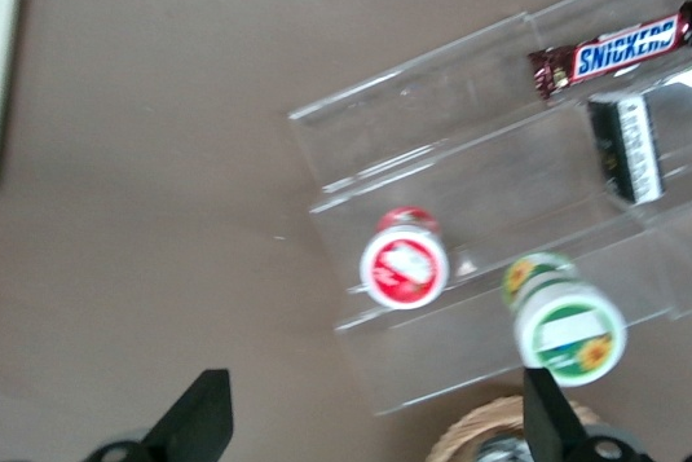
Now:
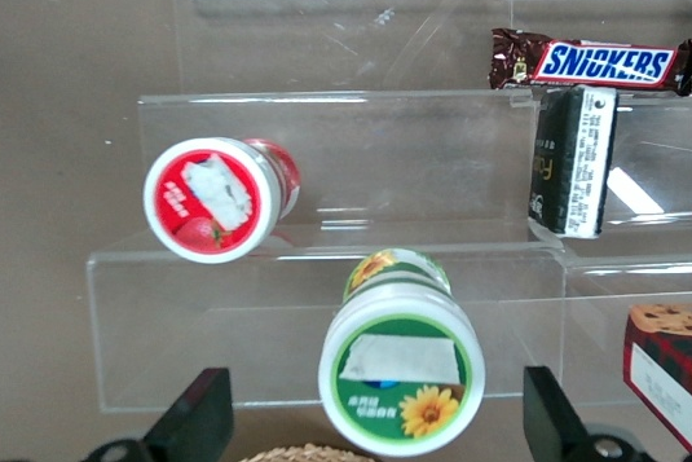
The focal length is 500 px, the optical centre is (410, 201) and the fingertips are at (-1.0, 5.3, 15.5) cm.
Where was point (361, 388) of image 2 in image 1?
[551, 353]
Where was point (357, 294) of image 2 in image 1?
[524, 302]
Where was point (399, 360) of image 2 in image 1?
[566, 332]
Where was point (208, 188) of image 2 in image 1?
[403, 263]
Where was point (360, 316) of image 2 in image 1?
[535, 317]
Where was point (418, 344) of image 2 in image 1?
[574, 320]
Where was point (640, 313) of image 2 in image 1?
out of view
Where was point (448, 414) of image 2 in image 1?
[607, 351]
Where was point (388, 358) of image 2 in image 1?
[560, 333]
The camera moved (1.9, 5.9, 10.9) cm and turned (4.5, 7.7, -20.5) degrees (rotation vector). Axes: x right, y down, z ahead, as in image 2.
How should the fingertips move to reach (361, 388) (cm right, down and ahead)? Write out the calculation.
Match in image 1: (551, 353)
Lens distortion: small
With the camera's turn undone = (551, 353) rotated by (-4.5, -7.7, 20.5) degrees = (416, 421)
Parallax in x = 416 − 361 = 55 px
Pixels from centre = 416 − 410 = 6 px
Depth = (focal length × move right − pixels from centre × move ahead) ÷ parallax = (500 × 1.9 − 6 × 10.9) ÷ 55 = (950 − 65.4) ÷ 55 = 884.6 ÷ 55 = 16.1 cm
Right of the camera = (x − centre x) × depth ÷ focal length = (361 − 410) × 16.1 ÷ 500 = -1.6 cm
Down from the camera = (y − centre y) × depth ÷ focal length = (388 − 201) × 16.1 ÷ 500 = 6.0 cm
Offset = (right, down, depth) − fingertips = (-1.6, 6.0, 16.1) − (-1.0, 5.3, 15.5) = (-0.6, 0.7, 0.6) cm
Between the fingers? maybe
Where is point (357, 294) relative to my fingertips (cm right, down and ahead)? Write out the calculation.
Match in image 1: (524, 302)
Lens distortion: small
With the camera's turn undone = (524, 302) rotated by (-4.5, -7.7, 20.5) degrees = (409, 363)
Parallax in y = 363 − 294 = 69 px
Pixels from centre = 363 − 201 = 162 px
Depth = (focal length × move down − pixels from centre × move ahead) ÷ parallax = (500 × 5.9 − 162 × 10.9) ÷ 69 = (2950 − 1765.8) ÷ 69 = 1184.2 ÷ 69 = 17.2 cm
Right of the camera = (x − centre x) × depth ÷ focal length = (357 − 410) × 17.2 ÷ 500 = -1.8 cm
Down from the camera = (y − centre y) × depth ÷ focal length = (294 − 201) × 17.2 ÷ 500 = 3.2 cm
Offset = (right, down, depth) − fingertips = (-1.8, 3.2, 17.2) − (-1.0, 5.3, 15.5) = (-0.8, -2.1, 1.7) cm
Between the fingers? no
